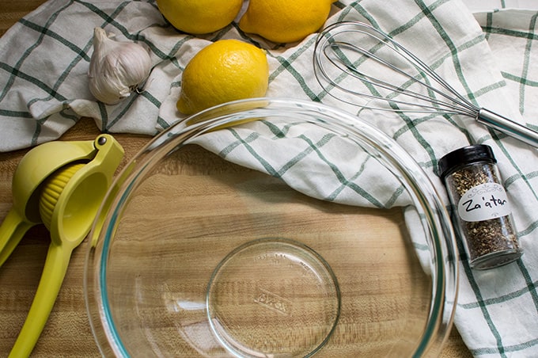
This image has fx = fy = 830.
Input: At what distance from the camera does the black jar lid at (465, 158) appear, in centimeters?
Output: 67.8
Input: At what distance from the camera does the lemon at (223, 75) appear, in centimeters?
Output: 68.5
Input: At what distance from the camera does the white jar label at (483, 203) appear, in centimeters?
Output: 67.4
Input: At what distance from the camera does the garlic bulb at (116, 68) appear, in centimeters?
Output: 70.4
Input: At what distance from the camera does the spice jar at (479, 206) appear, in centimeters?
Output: 67.5
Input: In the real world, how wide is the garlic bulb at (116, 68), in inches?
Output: 2.1
